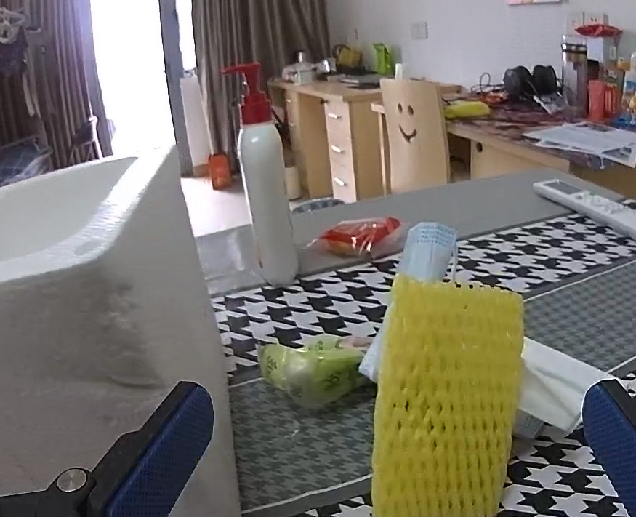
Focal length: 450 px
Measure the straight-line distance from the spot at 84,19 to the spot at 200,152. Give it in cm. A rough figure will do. 167 cm
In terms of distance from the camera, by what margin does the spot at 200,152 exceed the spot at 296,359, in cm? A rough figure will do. 364 cm
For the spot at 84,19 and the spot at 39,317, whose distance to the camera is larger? the spot at 84,19
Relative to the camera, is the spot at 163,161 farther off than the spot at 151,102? nope
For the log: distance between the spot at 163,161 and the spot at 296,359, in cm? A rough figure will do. 13 cm
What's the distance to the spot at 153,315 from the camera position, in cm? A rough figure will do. 15 cm
